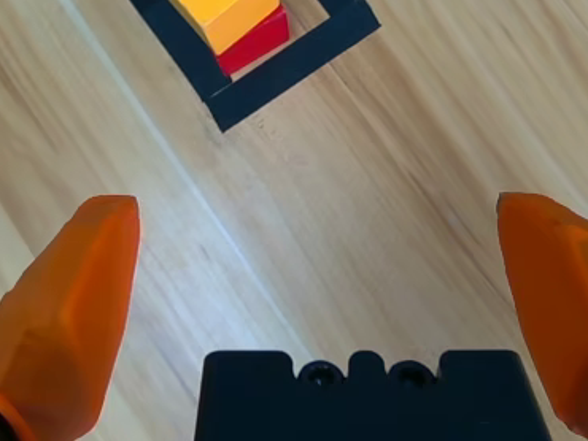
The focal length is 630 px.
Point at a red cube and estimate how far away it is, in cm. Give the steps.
Position in the image: (269, 34)
Edge pixels: (225, 70), (287, 21)
Size in pixels = √((287 − 225)² + (70 − 21)²) = 79 px
Real size ≈ 4.1 cm
Depth = focal length × real size / size in pixels = 630 × 4.1 / 79 = 32.7 cm
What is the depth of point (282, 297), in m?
0.320
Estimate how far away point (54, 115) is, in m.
0.336
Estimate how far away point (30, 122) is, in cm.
33.6
